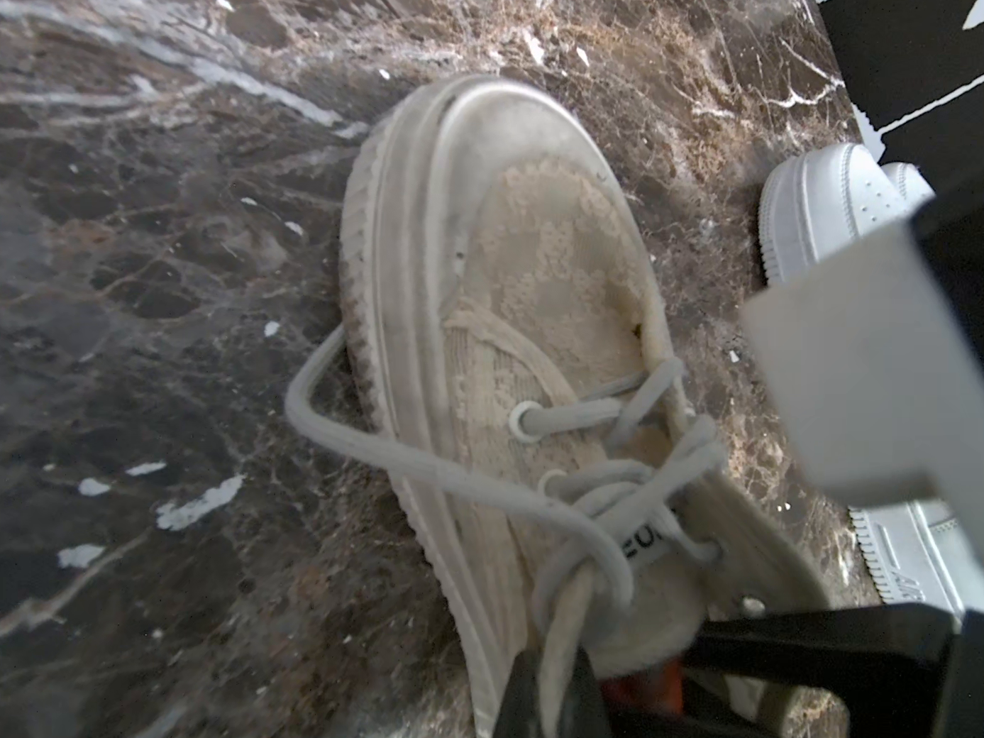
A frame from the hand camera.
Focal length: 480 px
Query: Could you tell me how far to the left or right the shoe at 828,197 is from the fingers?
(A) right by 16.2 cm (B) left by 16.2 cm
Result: A
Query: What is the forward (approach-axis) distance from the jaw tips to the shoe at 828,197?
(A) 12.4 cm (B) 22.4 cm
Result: B
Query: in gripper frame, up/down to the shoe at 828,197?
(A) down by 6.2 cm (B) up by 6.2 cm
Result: B
